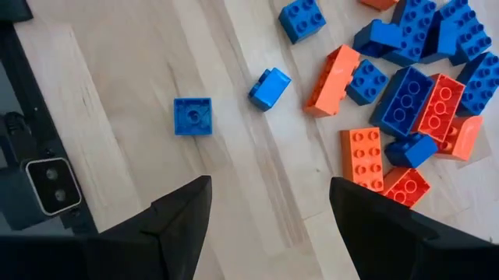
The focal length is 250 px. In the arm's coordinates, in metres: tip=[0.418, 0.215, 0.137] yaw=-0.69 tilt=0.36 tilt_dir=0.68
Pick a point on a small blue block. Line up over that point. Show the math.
Small blue block: pixel (192, 108)
Spot straight below the gripper: (252, 159)
Offset right in the picture: about -0.053 m
Offset up in the picture: about 0.047 m
Picture right, in the arm's axes = (cos(yaw), sin(yaw)) = (cos(-0.69), sin(-0.69)) = (0.771, -0.637)
Picture up, in the arm's axes = (-sin(yaw), cos(yaw)) = (0.637, 0.771)
Move = offset right * picture right + offset up * picture up = -0.053 * (0.771, -0.637) + 0.047 * (0.637, 0.771) = (-0.011, 0.070) m
Goal = tip + move = (0.418, 0.215) + (-0.011, 0.070) = (0.407, 0.285) m
Distance to move = sqrt((-0.011)^2 + 0.070^2) = 0.071 m
Lined up before moving (within 0.02 m)? 0.071 >= 0.02, so no
